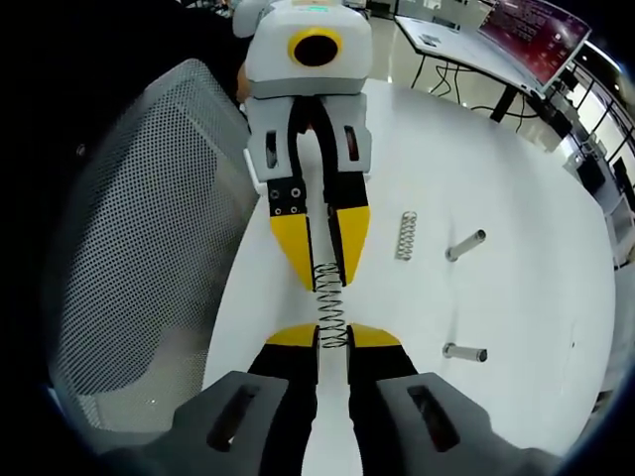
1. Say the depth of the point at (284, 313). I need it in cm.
It's about 18.2cm away.
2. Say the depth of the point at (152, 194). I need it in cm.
It's about 14.1cm away.
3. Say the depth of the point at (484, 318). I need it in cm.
It's about 17.1cm away.
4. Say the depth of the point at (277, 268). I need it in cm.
It's about 20.1cm away.
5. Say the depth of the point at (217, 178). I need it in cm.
It's about 21.6cm away.
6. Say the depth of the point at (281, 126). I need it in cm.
It's about 11.6cm away.
